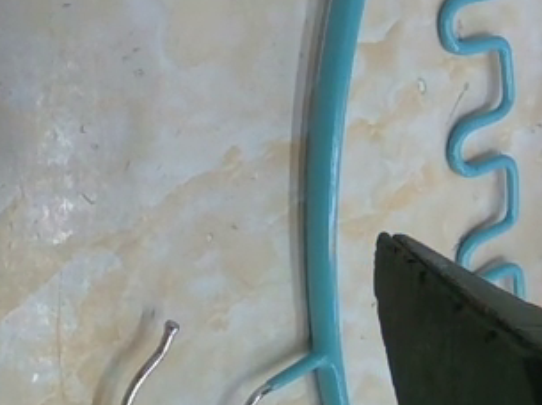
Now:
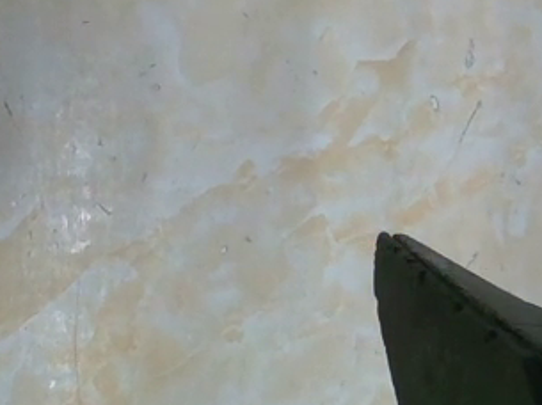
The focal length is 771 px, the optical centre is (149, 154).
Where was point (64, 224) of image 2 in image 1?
[46, 215]
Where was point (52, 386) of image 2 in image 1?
[34, 379]
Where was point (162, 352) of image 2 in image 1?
[147, 342]
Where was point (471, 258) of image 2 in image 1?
[457, 241]
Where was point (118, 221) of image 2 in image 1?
[101, 210]
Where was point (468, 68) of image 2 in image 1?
[455, 49]
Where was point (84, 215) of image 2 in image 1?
[66, 205]
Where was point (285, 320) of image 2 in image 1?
[271, 307]
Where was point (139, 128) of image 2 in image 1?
[122, 114]
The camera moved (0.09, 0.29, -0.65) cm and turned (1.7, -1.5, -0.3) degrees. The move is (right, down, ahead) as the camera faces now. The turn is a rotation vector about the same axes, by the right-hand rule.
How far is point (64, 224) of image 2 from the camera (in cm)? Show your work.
Same point in image 1: (46, 215)
Lens distortion: small
Without the rotation = (46, 215) rotated by (-1.7, 1.5, 0.3) degrees = (66, 237)
Shift in y = 237 - 224 = 13 px
Pixels from centre = 237 - 154 = 83 px
Depth = (focal length · move down - pixels from centre · move ahead) / shift = (771 · 0.29 - 83 · (-0.65)) / 13 = (223.59 - (-53.95)) / 13 = 277.54 / 13 = 21.3 cm
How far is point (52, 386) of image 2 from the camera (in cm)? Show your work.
Same point in image 1: (34, 379)
Lens distortion: small
Without the rotation = (34, 379) rotated by (-1.7, 1.5, 0.3) degrees = (52, 403)
Shift in y = 403 - 386 = 17 px
Pixels from centre = 403 - 154 = 249 px
Depth = (focal length · move down - pixels from centre · move ahead) / shift = (771 · 0.29 - 249 · (-0.65)) / 17 = (223.59 - (-161.85)) / 17 = 385.44 / 17 = 22.7 cm
